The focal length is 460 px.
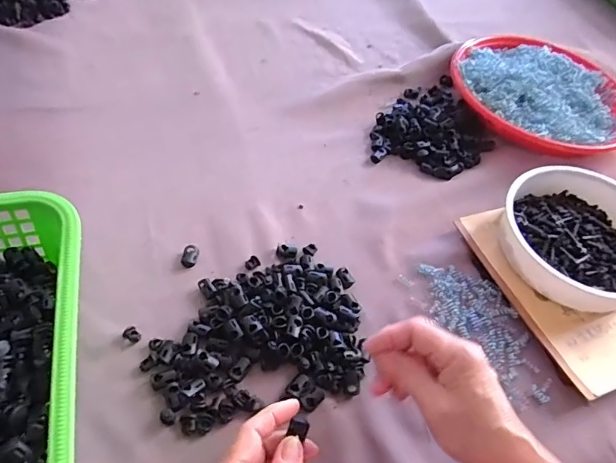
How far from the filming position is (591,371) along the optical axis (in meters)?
0.411

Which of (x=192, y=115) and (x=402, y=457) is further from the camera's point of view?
(x=192, y=115)

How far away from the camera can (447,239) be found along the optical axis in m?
0.492

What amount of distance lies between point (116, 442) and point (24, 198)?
201mm

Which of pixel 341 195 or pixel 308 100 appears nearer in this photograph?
pixel 341 195

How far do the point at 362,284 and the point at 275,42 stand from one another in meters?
0.431

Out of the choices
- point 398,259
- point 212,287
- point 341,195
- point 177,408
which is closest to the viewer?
point 177,408

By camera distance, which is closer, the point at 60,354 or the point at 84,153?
the point at 60,354

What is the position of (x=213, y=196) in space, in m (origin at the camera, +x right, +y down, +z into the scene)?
(-0.102, -0.038, 0.493)

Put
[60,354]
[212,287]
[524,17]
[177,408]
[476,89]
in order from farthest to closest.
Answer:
1. [524,17]
2. [476,89]
3. [212,287]
4. [177,408]
5. [60,354]

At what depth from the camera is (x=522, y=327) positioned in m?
0.435

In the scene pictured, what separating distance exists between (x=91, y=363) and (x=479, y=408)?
292mm

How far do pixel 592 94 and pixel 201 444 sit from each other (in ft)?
2.194

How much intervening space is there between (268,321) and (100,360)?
138 millimetres

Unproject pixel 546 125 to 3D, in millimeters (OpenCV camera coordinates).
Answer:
(300, -133, 573)

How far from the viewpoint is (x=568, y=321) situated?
44.1 centimetres

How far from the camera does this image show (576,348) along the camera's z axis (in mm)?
425

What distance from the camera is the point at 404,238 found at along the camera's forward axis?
1.610 ft

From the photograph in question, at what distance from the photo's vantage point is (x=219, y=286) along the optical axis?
0.419m

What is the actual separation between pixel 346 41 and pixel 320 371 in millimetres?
544

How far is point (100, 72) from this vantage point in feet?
1.949

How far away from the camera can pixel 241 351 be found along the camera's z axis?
38.5cm

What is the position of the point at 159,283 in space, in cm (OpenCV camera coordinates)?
(-13.7, 4.8, 41.9)
